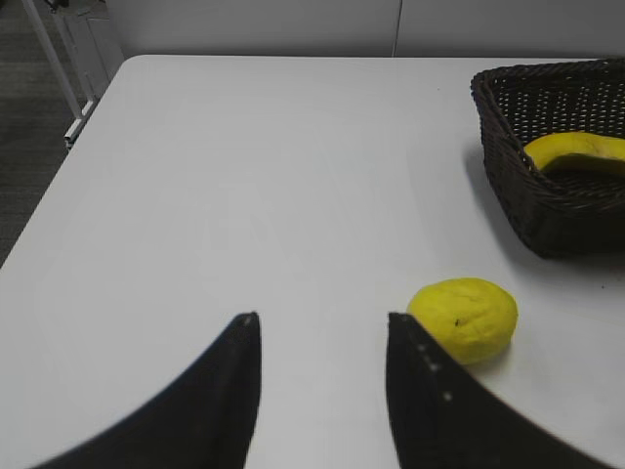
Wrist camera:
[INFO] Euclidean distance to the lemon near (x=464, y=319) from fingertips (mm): 265
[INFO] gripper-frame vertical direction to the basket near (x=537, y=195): down
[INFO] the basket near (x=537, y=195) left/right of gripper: right
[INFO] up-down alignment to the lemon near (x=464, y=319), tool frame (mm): down by 121
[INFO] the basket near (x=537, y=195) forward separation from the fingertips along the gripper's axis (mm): 275
